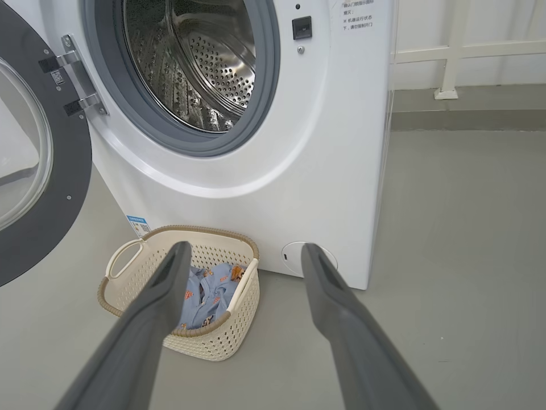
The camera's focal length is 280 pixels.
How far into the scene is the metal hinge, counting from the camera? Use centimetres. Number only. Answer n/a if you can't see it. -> 44.1
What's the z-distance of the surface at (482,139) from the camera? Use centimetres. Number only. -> 95.4
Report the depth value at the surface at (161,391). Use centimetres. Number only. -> 45.4
